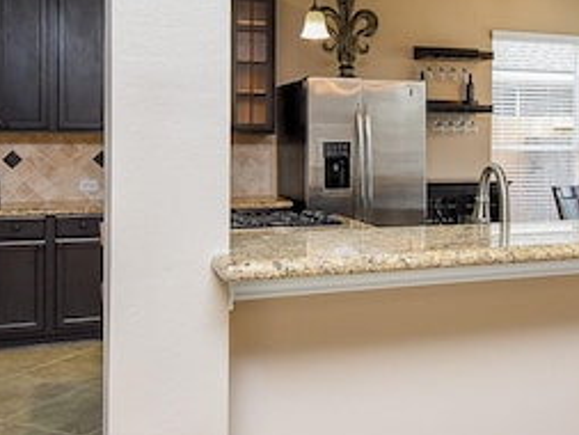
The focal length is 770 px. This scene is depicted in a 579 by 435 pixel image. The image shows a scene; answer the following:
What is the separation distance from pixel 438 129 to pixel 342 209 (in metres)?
1.48

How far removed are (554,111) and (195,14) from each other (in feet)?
19.2

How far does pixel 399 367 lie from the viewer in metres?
1.85

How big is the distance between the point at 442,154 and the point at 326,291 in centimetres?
485

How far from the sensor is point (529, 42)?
21.6 ft

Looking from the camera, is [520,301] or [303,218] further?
[303,218]

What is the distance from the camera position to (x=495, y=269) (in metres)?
1.83

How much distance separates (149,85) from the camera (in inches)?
59.3

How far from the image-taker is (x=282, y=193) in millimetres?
5833

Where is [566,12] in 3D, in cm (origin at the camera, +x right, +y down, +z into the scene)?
(249, -184, 666)

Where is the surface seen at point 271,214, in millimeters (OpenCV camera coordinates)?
(-95, -22, 4440)

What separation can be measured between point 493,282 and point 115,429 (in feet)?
3.15

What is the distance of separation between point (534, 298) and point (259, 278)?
0.85 m

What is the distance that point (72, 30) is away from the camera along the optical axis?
5.21 m

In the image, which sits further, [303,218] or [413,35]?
[413,35]

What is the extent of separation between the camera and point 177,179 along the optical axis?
5.04 feet

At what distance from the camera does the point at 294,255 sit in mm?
1597

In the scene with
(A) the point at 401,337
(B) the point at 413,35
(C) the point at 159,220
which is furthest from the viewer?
(B) the point at 413,35

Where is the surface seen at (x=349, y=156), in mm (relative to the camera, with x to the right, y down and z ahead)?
(423, -423, 5303)

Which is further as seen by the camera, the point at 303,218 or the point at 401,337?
the point at 303,218

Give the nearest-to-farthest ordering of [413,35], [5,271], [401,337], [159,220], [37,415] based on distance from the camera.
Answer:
[159,220], [401,337], [37,415], [5,271], [413,35]

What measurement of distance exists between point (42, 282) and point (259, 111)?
1.89 metres

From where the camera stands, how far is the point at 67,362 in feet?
15.6
